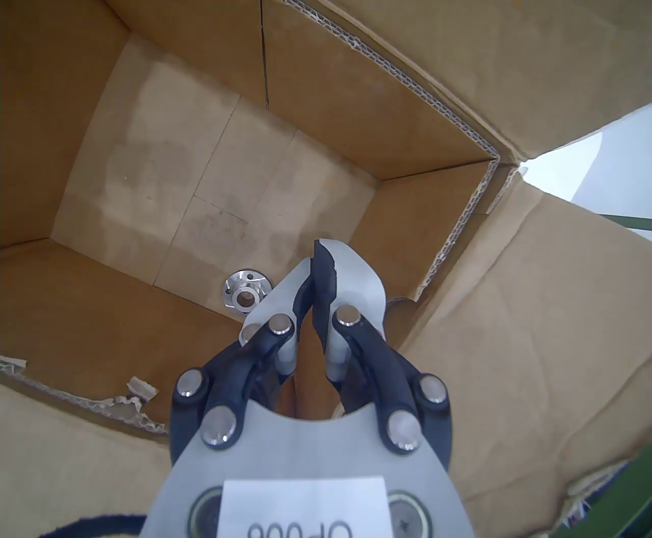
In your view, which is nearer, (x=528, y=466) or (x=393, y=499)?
(x=393, y=499)

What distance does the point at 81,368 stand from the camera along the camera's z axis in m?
0.146

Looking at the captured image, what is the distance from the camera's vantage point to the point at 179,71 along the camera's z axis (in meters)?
0.222

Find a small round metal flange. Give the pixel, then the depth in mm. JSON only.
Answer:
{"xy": [246, 293], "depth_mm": 269}

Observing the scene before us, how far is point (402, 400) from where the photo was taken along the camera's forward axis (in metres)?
0.063

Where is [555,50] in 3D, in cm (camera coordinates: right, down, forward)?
(8.7, -7.6, 7.5)

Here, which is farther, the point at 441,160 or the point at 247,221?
the point at 247,221

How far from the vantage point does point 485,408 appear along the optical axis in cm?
12.6

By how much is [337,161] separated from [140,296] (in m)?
0.242

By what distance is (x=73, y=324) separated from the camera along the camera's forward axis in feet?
0.556

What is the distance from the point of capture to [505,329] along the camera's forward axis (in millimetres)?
124

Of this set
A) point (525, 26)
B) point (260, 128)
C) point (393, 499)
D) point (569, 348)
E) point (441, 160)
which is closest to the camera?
point (393, 499)

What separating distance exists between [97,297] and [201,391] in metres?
0.208

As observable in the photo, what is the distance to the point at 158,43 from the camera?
0.210 m

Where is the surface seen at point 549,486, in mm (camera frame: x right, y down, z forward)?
(122, 116, 108)

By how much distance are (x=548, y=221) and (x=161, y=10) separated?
0.272 meters

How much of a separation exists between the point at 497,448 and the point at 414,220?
144 mm

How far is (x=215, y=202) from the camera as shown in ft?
0.839
